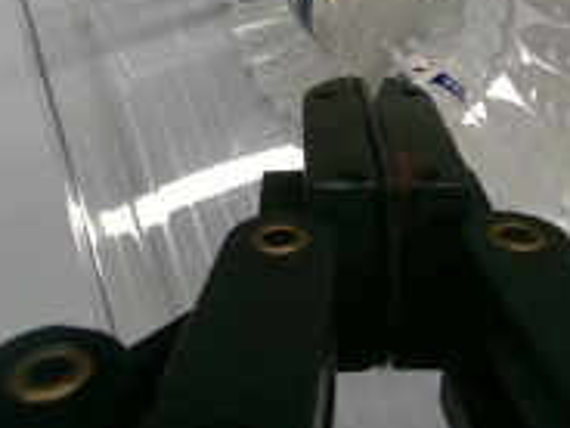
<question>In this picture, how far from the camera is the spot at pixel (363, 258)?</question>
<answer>0.091 m.</answer>
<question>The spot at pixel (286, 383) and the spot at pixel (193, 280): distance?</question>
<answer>0.240 m.</answer>
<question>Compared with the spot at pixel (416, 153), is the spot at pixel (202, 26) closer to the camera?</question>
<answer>No.</answer>
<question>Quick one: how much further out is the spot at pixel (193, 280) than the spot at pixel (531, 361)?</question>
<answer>0.235 m.</answer>
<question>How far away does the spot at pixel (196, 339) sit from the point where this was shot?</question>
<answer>0.066 m.</answer>
